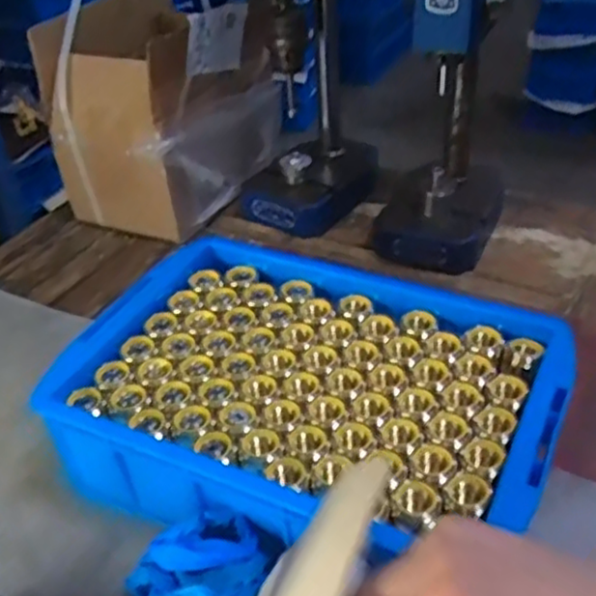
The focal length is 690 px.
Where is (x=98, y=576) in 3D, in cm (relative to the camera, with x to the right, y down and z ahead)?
(-14.7, 20.4, 50.5)

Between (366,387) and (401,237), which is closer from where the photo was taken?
(366,387)

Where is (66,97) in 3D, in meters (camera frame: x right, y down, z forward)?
(-0.268, -0.232, 0.826)

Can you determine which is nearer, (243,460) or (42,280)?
(243,460)

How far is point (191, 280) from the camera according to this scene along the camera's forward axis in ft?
2.035

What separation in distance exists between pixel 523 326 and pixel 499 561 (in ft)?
1.036

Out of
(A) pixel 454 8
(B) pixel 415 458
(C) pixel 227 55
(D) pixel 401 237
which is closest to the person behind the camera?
(B) pixel 415 458

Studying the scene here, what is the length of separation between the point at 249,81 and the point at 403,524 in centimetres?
69.7

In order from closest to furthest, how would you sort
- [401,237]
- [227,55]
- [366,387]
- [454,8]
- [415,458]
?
[415,458] < [366,387] < [454,8] < [401,237] < [227,55]

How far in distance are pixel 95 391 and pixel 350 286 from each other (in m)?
0.224

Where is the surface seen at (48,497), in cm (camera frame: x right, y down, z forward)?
(-20.1, 16.1, 55.8)

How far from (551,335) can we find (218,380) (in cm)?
25.4

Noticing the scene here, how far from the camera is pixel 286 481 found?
1.477 ft

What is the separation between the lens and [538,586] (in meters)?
0.241

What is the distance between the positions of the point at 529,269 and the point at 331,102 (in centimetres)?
32.2

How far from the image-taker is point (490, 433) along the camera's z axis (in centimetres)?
46.1

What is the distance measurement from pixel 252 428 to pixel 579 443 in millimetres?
264

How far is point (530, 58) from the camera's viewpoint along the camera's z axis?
2.048m

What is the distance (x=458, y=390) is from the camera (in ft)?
1.624

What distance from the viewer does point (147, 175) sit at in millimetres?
826

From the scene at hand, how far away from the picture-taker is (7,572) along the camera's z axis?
1.643 feet

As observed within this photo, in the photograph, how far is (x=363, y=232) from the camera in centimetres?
86.2

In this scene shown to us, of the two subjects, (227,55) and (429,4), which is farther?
(227,55)
